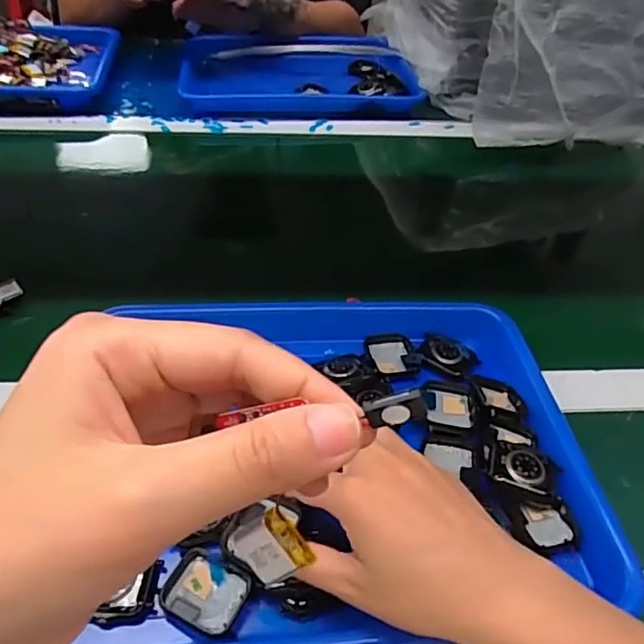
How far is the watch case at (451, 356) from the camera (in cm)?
43.7
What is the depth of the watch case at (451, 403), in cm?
39.2
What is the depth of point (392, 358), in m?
0.42
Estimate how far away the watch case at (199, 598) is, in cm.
30.4
